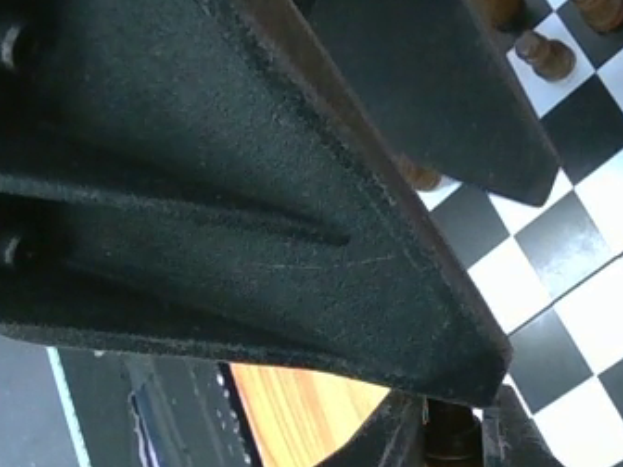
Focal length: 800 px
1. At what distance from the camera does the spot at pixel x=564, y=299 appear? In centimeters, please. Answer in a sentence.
I'd say 29.3 cm.
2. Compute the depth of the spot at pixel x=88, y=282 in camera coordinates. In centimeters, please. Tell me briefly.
Roughly 12.5 cm from the viewpoint.
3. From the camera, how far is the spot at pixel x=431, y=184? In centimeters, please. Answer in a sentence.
It's 33.4 cm away.
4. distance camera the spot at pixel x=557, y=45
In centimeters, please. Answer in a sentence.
It's about 29.6 cm away.
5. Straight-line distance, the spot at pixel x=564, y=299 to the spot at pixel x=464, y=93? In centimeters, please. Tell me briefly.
Best guess: 14.3 cm.
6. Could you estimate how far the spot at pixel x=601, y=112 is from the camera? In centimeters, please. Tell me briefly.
29.0 cm or so.
